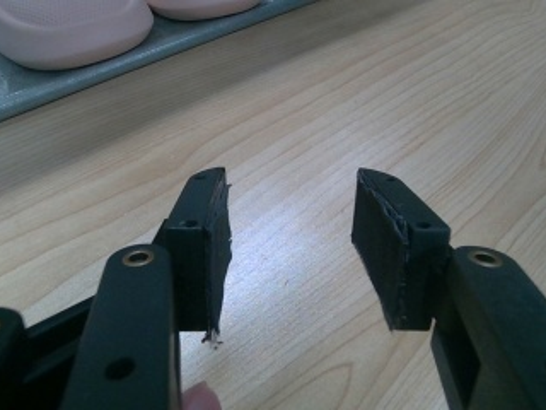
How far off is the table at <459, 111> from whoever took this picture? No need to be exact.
The table at <459, 111> lies at roughly 25 centimeters from the camera.
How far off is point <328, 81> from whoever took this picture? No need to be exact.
Point <328, 81> lies at roughly 24 centimeters from the camera.
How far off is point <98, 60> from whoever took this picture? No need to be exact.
Point <98, 60> lies at roughly 20 centimeters from the camera.
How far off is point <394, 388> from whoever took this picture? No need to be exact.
Point <394, 388> lies at roughly 15 centimeters from the camera.
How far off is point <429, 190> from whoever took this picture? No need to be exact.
Point <429, 190> lies at roughly 21 centimeters from the camera.
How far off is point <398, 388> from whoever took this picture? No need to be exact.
Point <398, 388> lies at roughly 15 centimeters from the camera.
